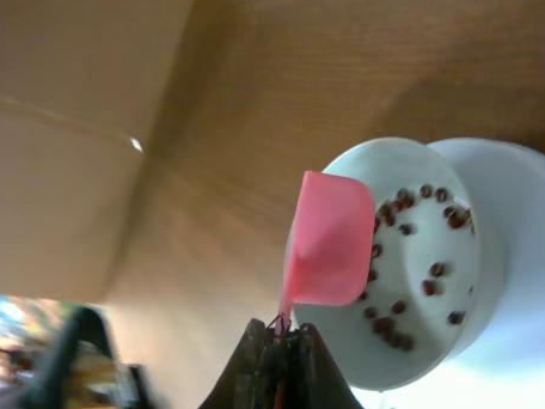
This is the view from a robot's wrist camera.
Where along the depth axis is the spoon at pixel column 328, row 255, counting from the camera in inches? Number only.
4.4
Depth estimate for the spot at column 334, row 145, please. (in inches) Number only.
14.1
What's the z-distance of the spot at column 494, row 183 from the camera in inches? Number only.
7.2
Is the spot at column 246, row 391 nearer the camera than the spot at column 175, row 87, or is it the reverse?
spot at column 246, row 391
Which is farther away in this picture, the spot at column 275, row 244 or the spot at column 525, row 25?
spot at column 275, row 244
